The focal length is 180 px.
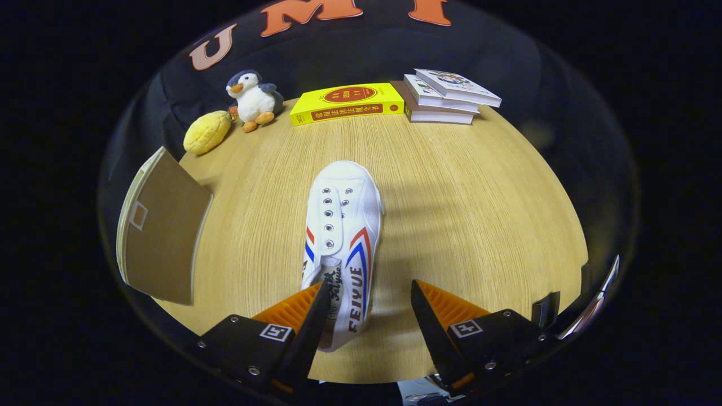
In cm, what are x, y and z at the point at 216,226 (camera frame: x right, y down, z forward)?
(-26.6, 3.3, 24.6)

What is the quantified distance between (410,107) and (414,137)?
8.3 cm

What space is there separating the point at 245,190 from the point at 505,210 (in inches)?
17.13

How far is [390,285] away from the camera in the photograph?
19.2 cm

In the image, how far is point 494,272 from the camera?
0.187 meters

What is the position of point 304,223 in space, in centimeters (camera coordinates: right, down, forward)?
(-8.5, 2.0, 24.0)

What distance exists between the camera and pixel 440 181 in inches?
10.26

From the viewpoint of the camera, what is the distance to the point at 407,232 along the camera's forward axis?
22.5 cm

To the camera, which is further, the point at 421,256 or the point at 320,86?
the point at 320,86

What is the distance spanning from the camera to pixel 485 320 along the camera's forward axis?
0.065 meters

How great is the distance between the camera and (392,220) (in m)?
0.234

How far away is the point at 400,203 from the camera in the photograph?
24.6 centimetres

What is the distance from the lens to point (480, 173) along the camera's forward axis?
0.869 feet

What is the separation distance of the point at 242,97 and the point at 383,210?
1.626 feet

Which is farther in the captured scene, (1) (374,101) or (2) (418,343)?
(1) (374,101)

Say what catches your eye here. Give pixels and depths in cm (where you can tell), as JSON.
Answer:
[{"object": "worktop", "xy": [452, 186], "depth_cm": 25.5}, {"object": "storage box", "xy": [161, 237]}, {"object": "white shoe", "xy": [343, 237], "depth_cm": 16.7}, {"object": "books", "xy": [447, 91], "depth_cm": 27.3}]

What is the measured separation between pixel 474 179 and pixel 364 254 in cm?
22.4

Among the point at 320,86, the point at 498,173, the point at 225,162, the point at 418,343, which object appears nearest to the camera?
the point at 418,343
